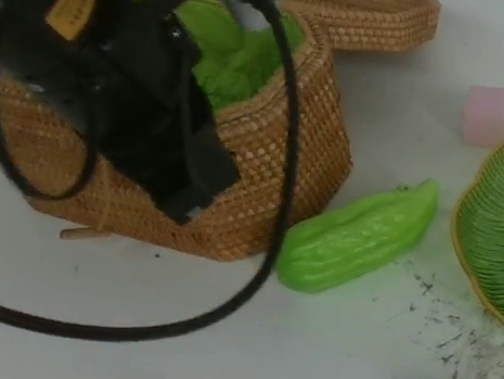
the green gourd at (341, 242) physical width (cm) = 5
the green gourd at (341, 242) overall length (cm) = 12
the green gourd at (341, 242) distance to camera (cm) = 67
